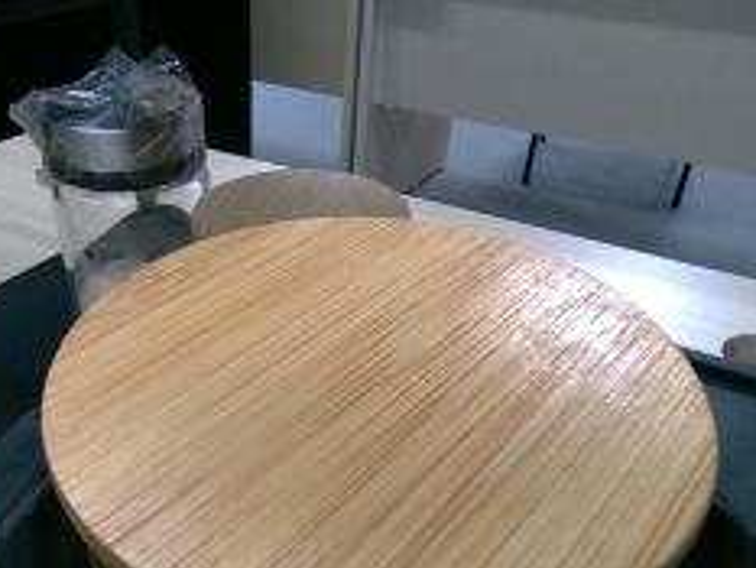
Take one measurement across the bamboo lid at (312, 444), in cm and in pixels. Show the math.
Real size ~ 5.4 cm
Endpoints: (47, 444), (715, 444)
Size in pixels = 715 - 47 = 668 px
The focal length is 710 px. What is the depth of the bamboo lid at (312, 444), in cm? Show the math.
Distance = focal length * real size / size in pixels = 710 * 5.4 / 668 = 5.7 cm
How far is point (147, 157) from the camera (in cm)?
23.0
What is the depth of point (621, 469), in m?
0.06
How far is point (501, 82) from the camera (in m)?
1.51
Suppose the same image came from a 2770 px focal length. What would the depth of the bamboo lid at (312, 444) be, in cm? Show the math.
Distance = focal length * real size / size in pixels = 2770 * 5.4 / 668 = 22.4 cm
